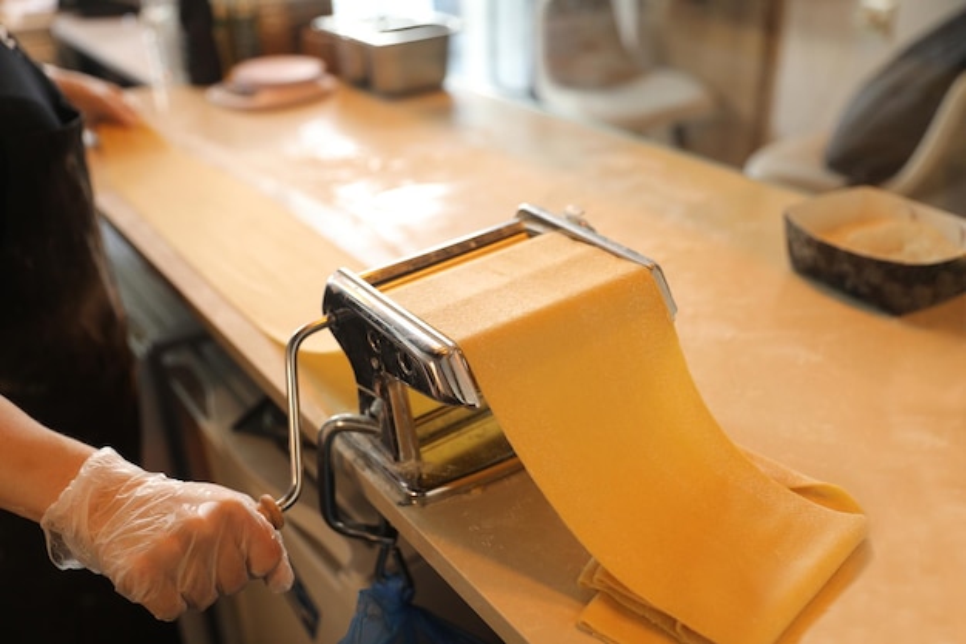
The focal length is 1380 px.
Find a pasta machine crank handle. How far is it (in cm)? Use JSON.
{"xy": [293, 427], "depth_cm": 97.8}
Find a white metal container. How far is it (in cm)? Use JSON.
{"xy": [388, 51], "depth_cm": 167.8}
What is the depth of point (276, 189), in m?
1.430
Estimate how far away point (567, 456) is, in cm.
90.5
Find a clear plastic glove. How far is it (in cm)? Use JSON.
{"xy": [164, 535], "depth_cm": 86.3}
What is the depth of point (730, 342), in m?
1.113
